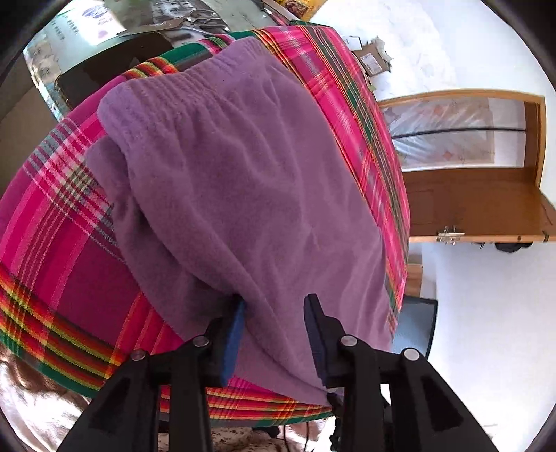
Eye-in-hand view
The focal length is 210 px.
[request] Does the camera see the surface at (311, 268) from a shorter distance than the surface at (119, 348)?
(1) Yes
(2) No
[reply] (2) No
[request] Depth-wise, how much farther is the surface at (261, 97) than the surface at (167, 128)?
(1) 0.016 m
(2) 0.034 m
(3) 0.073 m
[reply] (2) 0.034 m
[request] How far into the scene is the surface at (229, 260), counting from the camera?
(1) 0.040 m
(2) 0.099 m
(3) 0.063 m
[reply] (2) 0.099 m
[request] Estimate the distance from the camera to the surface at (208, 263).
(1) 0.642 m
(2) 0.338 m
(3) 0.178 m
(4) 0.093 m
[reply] (4) 0.093 m
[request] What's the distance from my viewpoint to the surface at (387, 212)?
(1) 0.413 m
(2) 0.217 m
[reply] (1) 0.413 m
